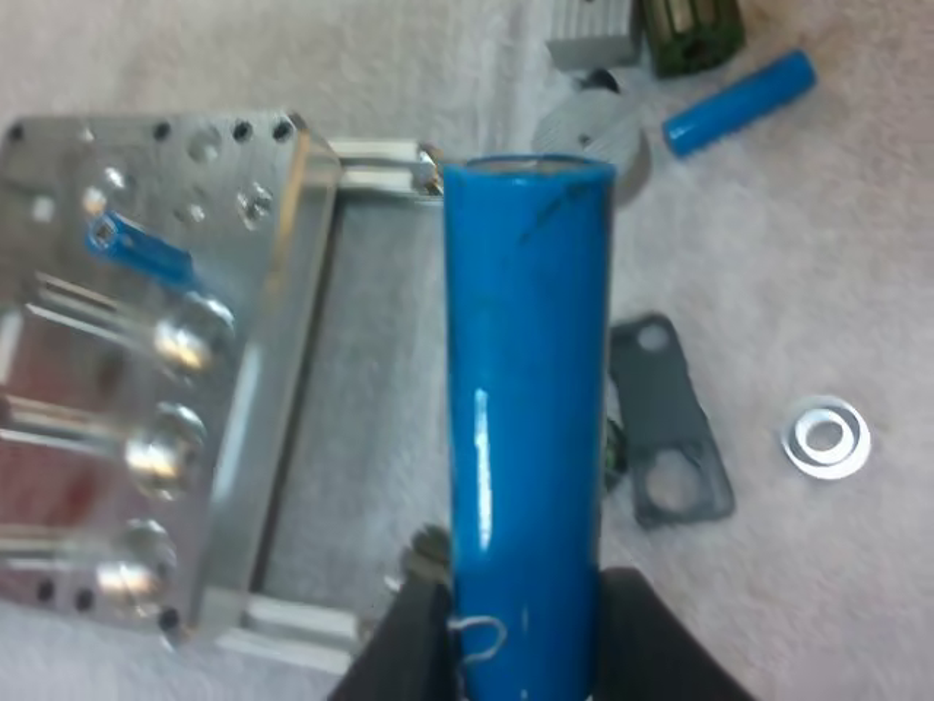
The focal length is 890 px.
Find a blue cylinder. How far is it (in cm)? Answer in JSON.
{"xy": [527, 218], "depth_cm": 7.2}
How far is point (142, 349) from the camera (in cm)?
40.6
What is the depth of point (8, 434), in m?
0.374
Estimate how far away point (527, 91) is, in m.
0.436
